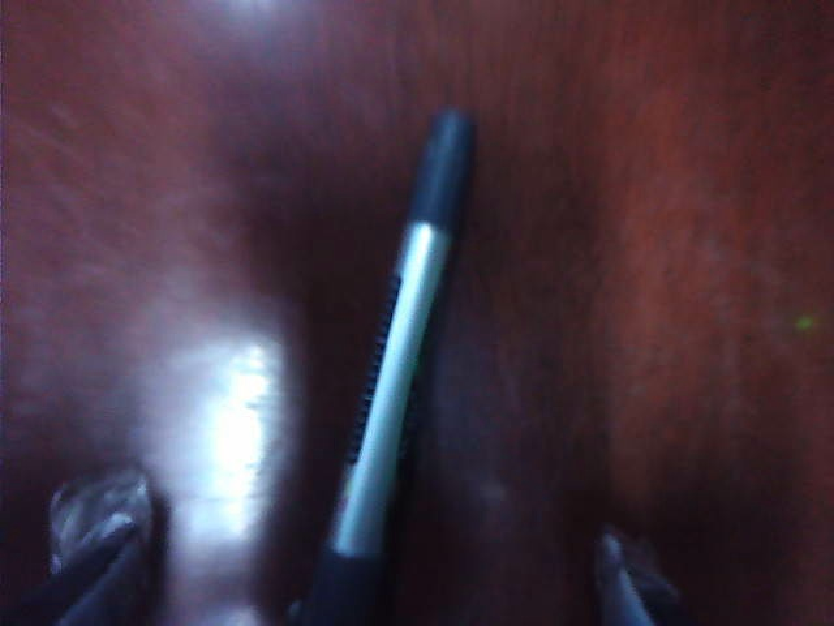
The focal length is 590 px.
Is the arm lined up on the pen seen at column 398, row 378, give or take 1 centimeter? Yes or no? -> No
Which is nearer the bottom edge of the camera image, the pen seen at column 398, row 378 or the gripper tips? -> The gripper tips
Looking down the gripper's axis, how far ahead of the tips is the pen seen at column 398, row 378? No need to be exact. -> 2 centimeters
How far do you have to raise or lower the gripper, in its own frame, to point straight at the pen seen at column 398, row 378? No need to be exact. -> 2 centimeters up
